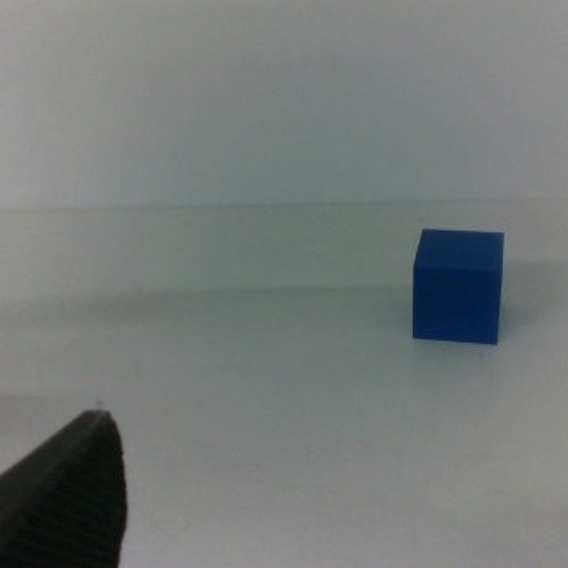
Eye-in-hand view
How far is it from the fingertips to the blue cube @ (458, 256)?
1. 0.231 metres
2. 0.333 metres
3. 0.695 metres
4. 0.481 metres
2
